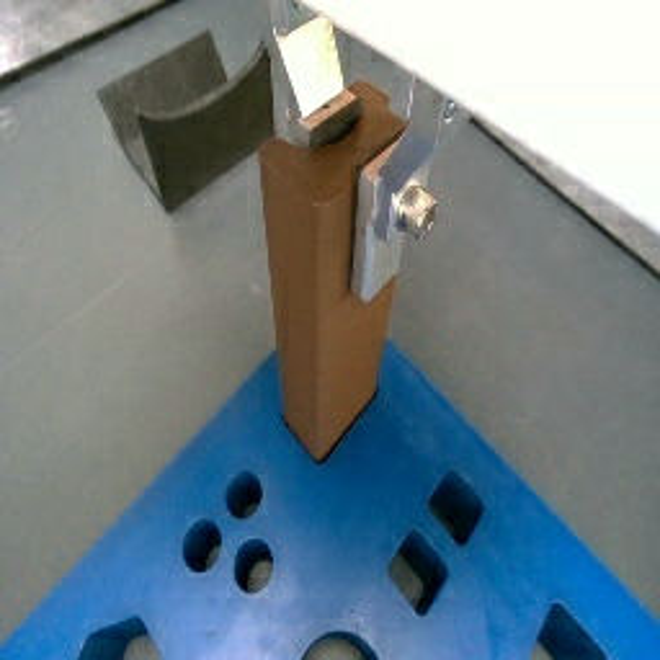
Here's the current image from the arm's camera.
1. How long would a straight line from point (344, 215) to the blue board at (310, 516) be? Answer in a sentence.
The direct distance between point (344, 215) and the blue board at (310, 516) works out to 12.7 cm.
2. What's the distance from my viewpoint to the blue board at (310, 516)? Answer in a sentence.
From where the picture was taken, the blue board at (310, 516) is about 20.4 cm away.
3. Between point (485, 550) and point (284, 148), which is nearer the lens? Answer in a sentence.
In the comparison between point (284, 148) and point (485, 550), the closer to the camera is point (284, 148).
